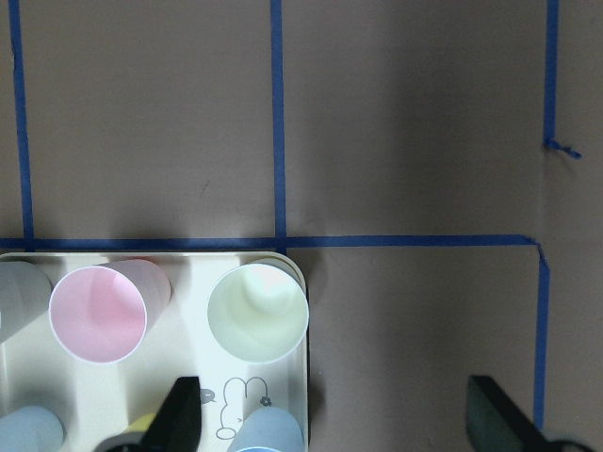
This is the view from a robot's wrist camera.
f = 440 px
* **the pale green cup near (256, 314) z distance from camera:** 16.0 inches
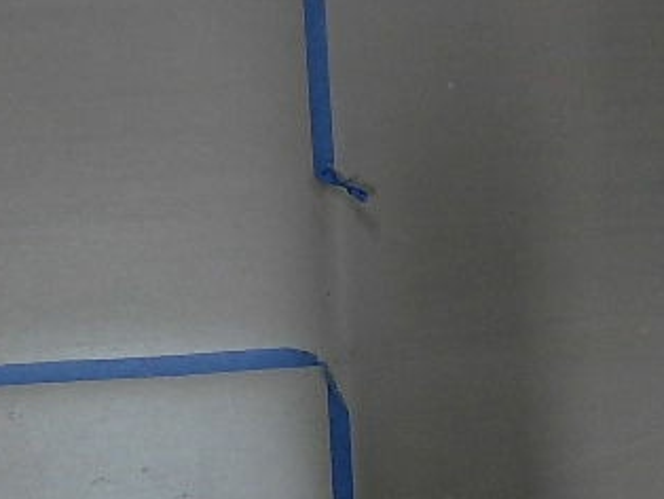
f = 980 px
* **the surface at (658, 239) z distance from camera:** 18.6 inches
